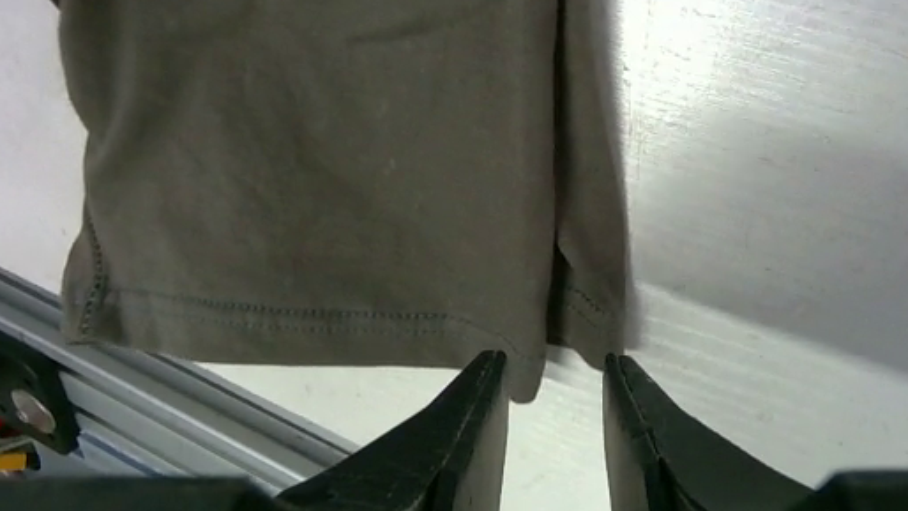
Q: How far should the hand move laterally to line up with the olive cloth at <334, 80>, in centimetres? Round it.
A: Left 5 cm
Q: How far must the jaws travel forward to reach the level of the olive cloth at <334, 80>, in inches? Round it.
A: ~3 in
